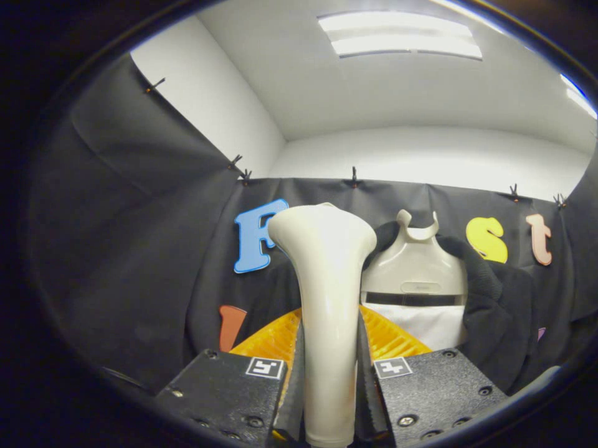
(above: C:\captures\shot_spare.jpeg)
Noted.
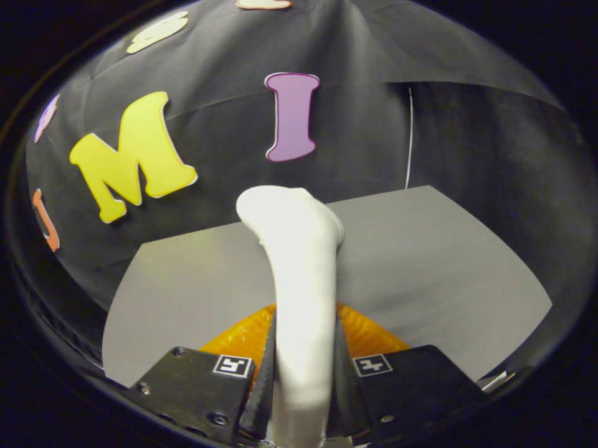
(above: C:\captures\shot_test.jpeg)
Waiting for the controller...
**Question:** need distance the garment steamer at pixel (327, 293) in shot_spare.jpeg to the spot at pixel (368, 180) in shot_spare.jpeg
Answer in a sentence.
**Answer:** The 3D distance between the garment steamer at pixel (327, 293) in shot_spare.jpeg and the spot at pixel (368, 180) in shot_spare.jpeg comes to 836 mm.

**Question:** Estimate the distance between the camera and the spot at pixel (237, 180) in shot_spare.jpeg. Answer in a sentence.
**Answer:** The spot at pixel (237, 180) in shot_spare.jpeg sits 973 mm from the camera.

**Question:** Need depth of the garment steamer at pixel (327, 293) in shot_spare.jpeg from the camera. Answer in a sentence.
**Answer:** The garment steamer at pixel (327, 293) in shot_spare.jpeg sits 111 mm from the camera.

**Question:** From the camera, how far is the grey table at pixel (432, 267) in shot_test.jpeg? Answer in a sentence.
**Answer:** From the lens, the grey table at pixel (432, 267) in shot_test.jpeg is about 142 mm away.

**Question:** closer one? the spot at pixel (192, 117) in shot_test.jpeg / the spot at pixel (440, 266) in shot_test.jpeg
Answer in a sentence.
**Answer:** In the comparison between the spot at pixel (192, 117) in shot_test.jpeg and the spot at pixel (440, 266) in shot_test.jpeg, the closer to the camera is the spot at pixel (440, 266) in shot_test.jpeg.

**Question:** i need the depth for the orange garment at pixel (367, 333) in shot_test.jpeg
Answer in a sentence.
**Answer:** The orange garment at pixel (367, 333) in shot_test.jpeg has a depth from the camera of 92 mm.

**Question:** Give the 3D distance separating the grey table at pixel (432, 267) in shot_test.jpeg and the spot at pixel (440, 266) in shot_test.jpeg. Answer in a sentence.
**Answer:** The direct distance between the grey table at pixel (432, 267) in shot_test.jpeg and the spot at pixel (440, 266) in shot_test.jpeg works out to 8 mm.

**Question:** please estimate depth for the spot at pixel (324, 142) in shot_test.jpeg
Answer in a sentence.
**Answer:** The range from the camera to the spot at pixel (324, 142) in shot_test.jpeg is 477 mm.

